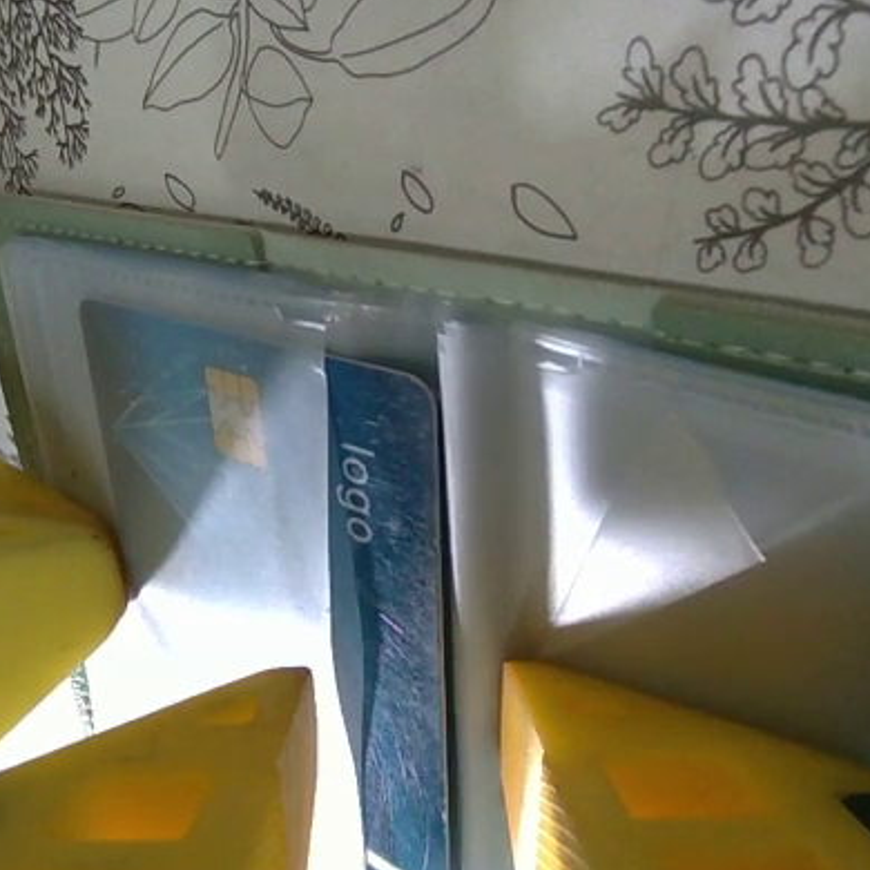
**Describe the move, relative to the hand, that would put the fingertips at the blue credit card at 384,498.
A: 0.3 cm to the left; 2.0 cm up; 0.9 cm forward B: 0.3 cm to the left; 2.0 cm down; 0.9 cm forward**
A

